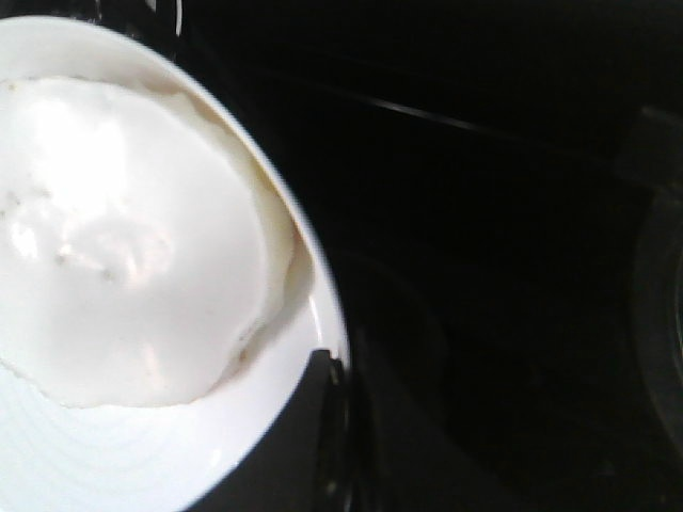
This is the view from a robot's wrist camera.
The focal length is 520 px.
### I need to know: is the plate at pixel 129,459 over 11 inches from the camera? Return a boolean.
False

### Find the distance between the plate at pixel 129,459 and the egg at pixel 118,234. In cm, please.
About 6.2 centimetres, straight-line.

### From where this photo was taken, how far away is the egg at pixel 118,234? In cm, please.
It's 12.4 centimetres away.

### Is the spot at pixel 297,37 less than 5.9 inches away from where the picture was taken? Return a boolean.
False

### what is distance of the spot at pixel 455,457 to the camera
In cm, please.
About 7.3 centimetres from the camera.

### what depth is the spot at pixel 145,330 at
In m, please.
About 0.130 metres from the camera.

